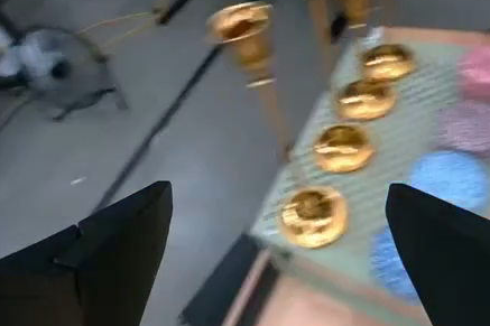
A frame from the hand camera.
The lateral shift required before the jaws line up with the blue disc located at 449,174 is 6.6 inches to the right.
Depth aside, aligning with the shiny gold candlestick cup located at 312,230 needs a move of 2.2 inches to the right and 6.0 inches down.
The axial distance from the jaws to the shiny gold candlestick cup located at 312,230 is 8.1 inches.
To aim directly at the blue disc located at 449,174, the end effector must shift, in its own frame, down.
